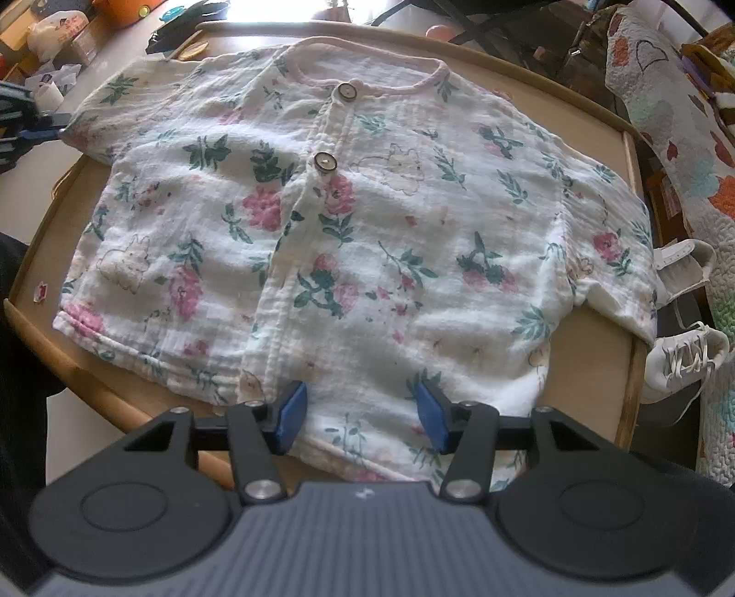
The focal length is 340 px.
* **viewer distance to the surface at column 266, row 318 (centimeters):** 17.0
* **viewer distance to the surface at column 303, row 442 (centimeters):** 15.5
* **viewer distance to the surface at column 531, row 42 (centimeters):** 87.5
